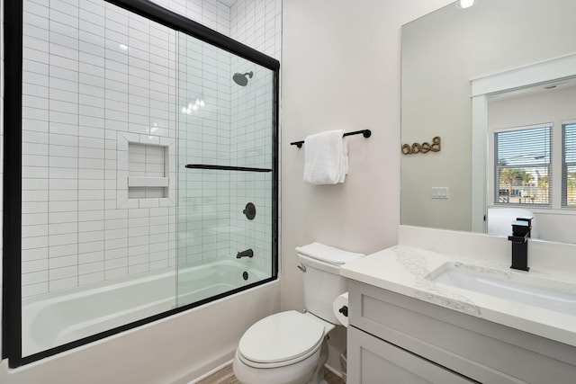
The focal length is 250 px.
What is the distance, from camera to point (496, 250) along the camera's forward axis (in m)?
0.99

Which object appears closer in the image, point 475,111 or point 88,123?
point 475,111

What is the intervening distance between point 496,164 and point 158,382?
194cm

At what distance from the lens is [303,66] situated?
1.76 m

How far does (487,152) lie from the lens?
3.41 ft

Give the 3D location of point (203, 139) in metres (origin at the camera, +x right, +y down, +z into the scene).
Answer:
(-0.58, -0.36, 1.72)

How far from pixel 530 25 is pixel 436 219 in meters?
0.82

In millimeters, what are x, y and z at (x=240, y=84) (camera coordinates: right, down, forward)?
(-351, -802, 1857)

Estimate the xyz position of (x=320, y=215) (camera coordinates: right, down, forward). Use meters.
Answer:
(0.22, 0.15, 1.66)

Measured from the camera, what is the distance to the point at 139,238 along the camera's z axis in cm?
194

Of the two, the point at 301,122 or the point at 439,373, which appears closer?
the point at 439,373

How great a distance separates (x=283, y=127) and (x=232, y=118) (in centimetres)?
39

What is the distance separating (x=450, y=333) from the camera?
696 millimetres

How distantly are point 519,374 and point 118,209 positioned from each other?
7.29 feet

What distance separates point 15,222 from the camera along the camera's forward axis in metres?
1.04

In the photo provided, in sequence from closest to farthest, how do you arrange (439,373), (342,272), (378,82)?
(439,373), (342,272), (378,82)

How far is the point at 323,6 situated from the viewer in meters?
1.61

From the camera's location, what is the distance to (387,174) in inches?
51.9

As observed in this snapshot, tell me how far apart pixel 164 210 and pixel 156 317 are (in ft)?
2.98

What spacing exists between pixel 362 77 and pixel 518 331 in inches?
50.4

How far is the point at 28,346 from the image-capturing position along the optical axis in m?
1.09

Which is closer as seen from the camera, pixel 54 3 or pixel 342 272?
pixel 342 272

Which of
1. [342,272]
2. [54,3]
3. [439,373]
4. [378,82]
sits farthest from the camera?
[54,3]
